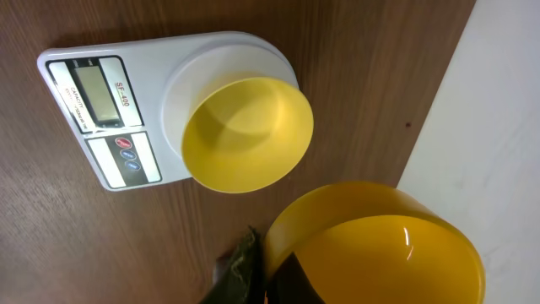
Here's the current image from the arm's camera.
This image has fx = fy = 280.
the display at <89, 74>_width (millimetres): 18
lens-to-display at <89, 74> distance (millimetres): 223
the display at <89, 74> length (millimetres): 49
